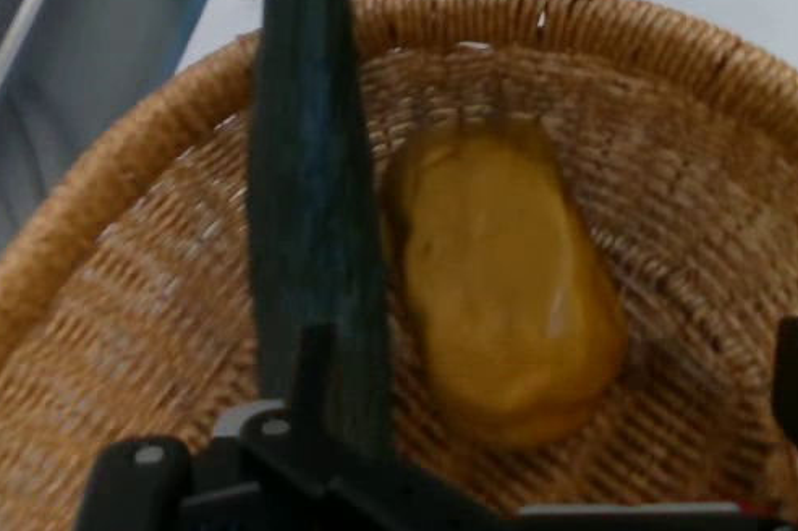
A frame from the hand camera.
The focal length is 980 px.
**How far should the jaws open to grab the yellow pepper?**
5.3 centimetres.

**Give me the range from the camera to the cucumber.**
24.2 centimetres.

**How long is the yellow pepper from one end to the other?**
9.2 centimetres.

